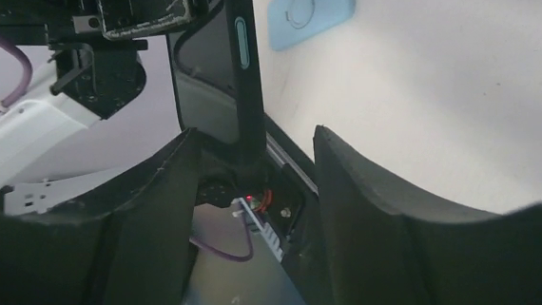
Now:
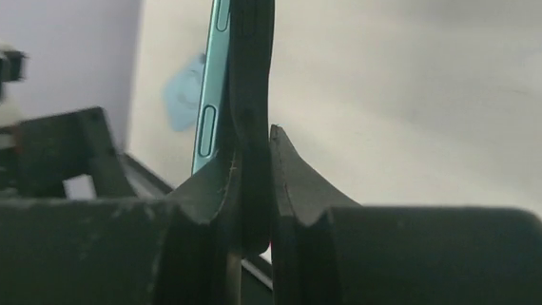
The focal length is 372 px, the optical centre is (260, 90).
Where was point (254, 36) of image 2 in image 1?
moved
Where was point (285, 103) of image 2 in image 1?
[407, 35]
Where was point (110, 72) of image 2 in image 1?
out of view
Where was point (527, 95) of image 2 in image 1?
out of view
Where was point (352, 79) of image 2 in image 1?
[505, 17]
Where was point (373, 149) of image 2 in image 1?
[510, 103]
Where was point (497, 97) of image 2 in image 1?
out of view
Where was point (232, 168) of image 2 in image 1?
on the gripper
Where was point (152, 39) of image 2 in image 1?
out of view
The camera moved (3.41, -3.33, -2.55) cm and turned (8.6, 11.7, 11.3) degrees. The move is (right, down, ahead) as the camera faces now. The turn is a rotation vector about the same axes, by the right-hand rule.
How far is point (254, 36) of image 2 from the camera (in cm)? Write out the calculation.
Match in image 1: it moved, so can't triangulate
Estimated depth ≈ 9.9 cm
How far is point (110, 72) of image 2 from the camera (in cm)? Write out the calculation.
Match in image 1: out of view, so can't triangulate
Estimated depth ≈ 74.1 cm
